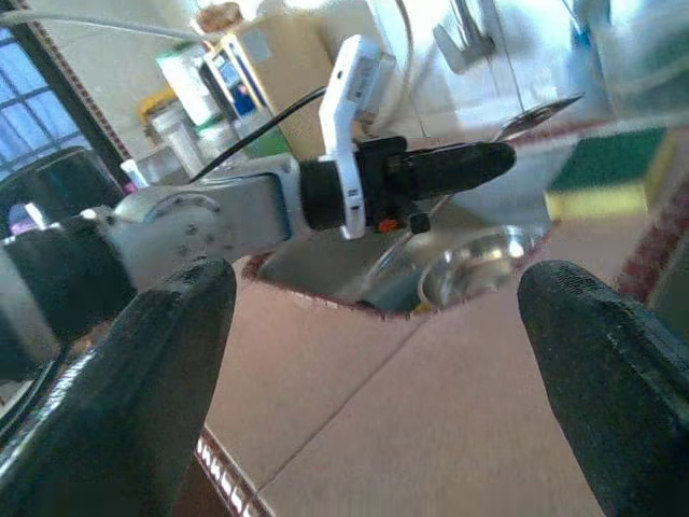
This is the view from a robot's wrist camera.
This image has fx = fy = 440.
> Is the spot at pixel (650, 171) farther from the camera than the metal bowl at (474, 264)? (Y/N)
N
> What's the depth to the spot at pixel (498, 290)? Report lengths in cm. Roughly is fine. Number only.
29
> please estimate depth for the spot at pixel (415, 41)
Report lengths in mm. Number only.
650
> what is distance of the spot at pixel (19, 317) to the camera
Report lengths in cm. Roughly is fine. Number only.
19
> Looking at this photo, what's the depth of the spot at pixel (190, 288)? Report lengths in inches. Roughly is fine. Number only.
3
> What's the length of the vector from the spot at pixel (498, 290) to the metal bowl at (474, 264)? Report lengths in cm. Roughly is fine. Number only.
22
